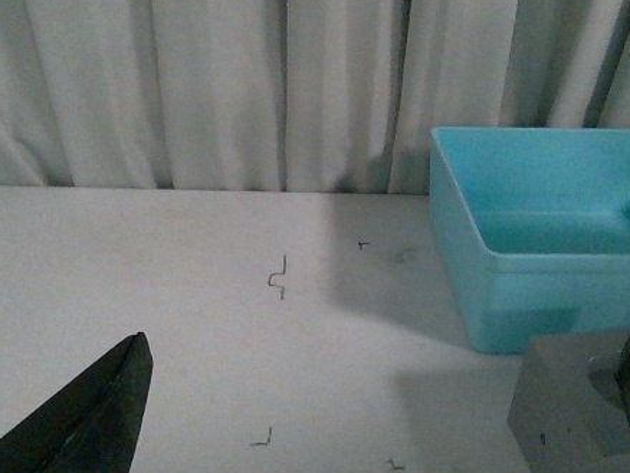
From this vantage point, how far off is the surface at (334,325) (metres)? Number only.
0.490
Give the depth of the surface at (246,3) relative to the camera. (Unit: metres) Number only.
0.546
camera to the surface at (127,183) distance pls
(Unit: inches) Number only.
26.4
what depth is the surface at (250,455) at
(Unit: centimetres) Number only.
38.2
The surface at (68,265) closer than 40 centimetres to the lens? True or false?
False.
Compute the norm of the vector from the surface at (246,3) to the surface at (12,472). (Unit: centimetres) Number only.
54.0
